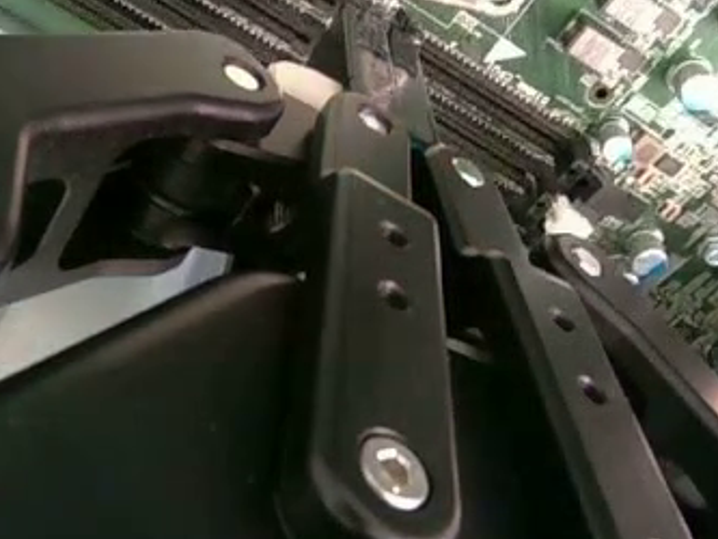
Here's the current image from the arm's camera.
**Question:** I want to know how far the surface at (315, 182) is from the camera. In inches, please.
**Answer:** The depth is 4.4 in.

**Question:** Which is the more faraway one, the surface at (108, 501) or the surface at (320, 253)?
**Answer:** Farther: the surface at (320, 253)

**Question:** How far from the camera would you say the surface at (451, 516) is (inches)?
**Answer:** Somewhere near 2.8 in.

**Question:** Compute the depth of the surface at (100, 167) in camera coordinates. In inches, please.
**Answer:** About 3.9 in from the camera.

